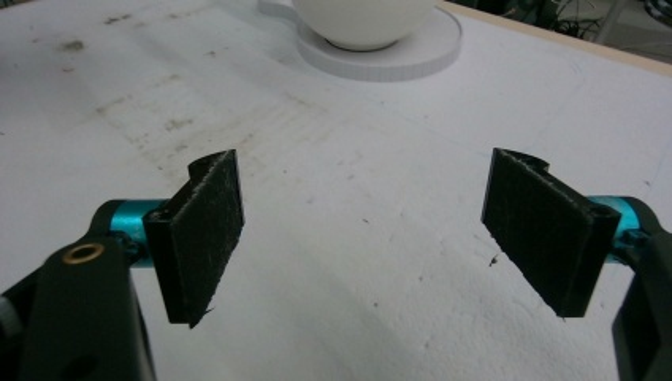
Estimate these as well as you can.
The spot at (560, 134) vs the spot at (22, 307), which is nearer the lens?
Options: the spot at (22, 307) | the spot at (560, 134)
the spot at (22, 307)
Find the distance between the spot at (442, 197) and the camera.
Options: 8.3 inches | 5.2 inches
8.3 inches
Estimate the distance from the camera to the spot at (458, 253).
Options: 4.2 inches | 7.3 inches
7.3 inches
What's the camera's distance to the spot at (38, 242)?
Options: 16.4 inches | 7.8 inches
7.8 inches
Depth of the spot at (257, 200) from the viewer?
Options: 19.1 inches | 12.7 inches | 8.4 inches
8.4 inches
What depth does the camera see the spot at (84, 218) at?
Options: 28.4 inches | 4.4 inches | 8.2 inches | 15.3 inches
8.2 inches
The spot at (560, 134) to the spot at (257, 200), how far?
Options: 13.8 inches | 22.0 inches | 8.6 inches
8.6 inches
